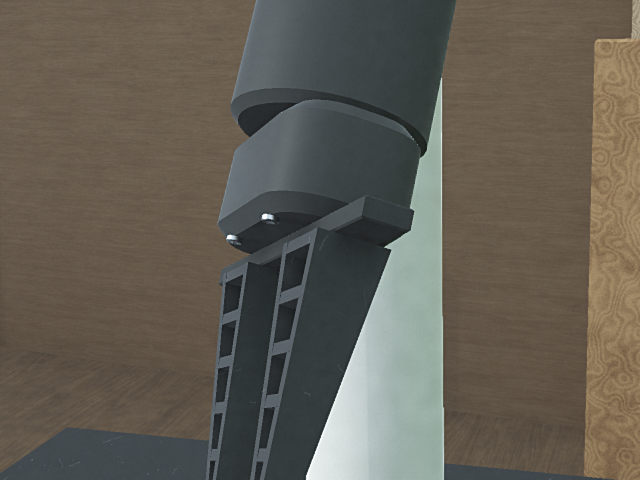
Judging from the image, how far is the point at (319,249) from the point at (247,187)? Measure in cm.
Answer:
4 centimeters.
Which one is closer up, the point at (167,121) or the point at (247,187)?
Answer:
The point at (247,187).
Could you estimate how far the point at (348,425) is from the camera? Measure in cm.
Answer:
63 centimeters.
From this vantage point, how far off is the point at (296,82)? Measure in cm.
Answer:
33 centimeters.
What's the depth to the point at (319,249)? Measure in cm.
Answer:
31 centimeters.
